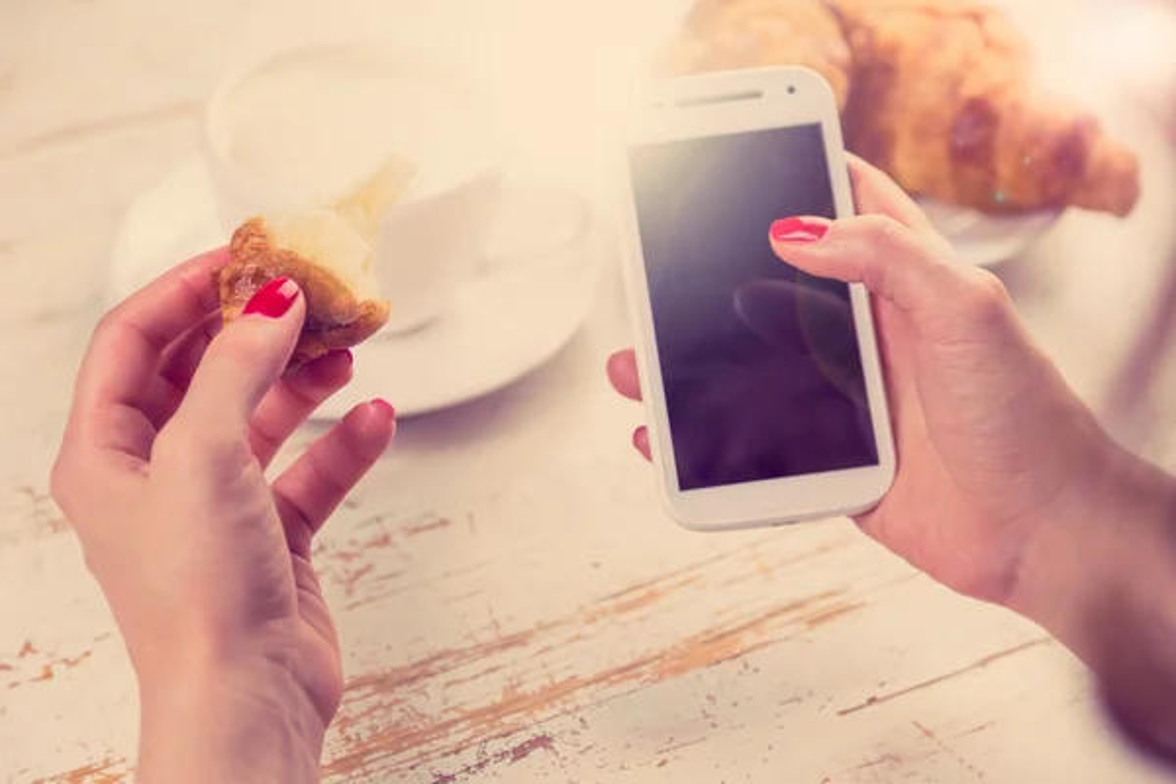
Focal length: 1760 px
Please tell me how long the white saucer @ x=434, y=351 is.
15.4 centimetres.

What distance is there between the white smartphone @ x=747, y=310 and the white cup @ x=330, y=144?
14.5 centimetres.

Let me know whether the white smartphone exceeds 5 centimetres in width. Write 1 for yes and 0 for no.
1

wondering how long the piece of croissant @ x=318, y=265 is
6.6 centimetres.

